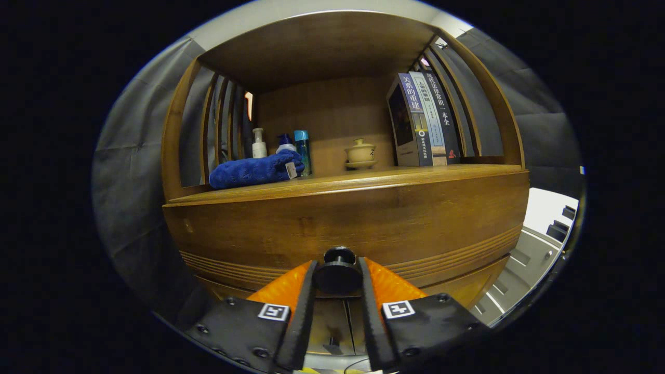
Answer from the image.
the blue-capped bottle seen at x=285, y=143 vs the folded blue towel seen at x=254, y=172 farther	The blue-capped bottle
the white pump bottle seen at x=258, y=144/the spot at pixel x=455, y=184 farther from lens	The white pump bottle seen at x=258, y=144
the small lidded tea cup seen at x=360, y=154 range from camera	42.2 cm
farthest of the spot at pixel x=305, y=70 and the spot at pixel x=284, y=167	The spot at pixel x=305, y=70
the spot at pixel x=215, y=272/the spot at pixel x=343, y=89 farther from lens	The spot at pixel x=343, y=89
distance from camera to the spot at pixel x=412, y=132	30.7 cm
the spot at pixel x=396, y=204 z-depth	14.4 cm
